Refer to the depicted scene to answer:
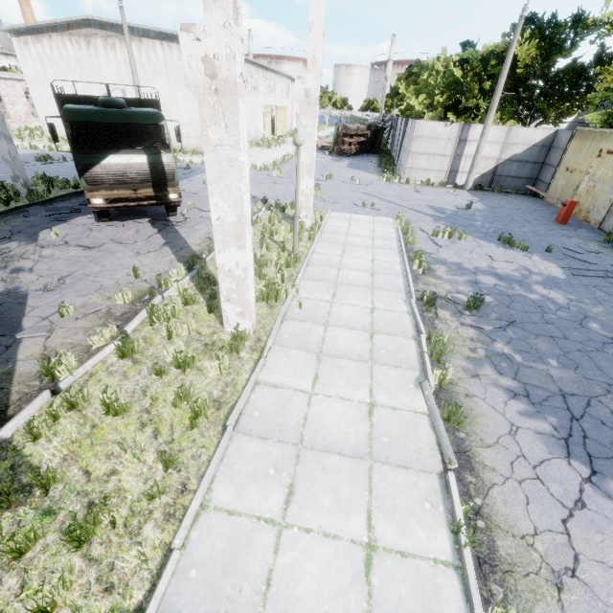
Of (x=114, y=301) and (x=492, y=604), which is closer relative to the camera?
(x=492, y=604)

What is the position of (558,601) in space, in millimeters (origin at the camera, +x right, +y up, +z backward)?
(2564, -3001, -3113)

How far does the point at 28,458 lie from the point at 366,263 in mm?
8642

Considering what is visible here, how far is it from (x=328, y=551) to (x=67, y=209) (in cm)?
1516

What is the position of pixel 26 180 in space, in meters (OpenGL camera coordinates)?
(-12.48, 5.61, -13.65)

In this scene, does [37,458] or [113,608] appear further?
[37,458]

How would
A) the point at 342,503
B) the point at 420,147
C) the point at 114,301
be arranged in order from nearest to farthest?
the point at 342,503, the point at 114,301, the point at 420,147

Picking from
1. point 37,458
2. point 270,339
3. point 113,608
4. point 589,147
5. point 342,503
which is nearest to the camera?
point 113,608

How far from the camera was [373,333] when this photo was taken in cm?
670

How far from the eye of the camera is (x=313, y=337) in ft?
21.2

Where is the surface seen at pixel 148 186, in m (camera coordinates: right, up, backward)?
(-5.41, 4.12, -10.52)

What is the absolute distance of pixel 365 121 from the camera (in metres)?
32.3

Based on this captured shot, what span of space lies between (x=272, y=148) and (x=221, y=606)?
120 ft

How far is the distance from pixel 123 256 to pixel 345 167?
21.4 metres

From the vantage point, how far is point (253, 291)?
20.2ft

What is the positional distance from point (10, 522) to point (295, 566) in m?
3.23

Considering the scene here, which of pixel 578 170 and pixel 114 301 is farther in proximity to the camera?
pixel 578 170

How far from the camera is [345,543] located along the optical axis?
3436mm

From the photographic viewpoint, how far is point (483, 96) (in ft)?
61.7

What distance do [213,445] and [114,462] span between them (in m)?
1.26

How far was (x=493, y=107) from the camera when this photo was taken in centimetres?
1773

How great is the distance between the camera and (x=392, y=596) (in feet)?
10.1

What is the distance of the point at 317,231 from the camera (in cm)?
1205
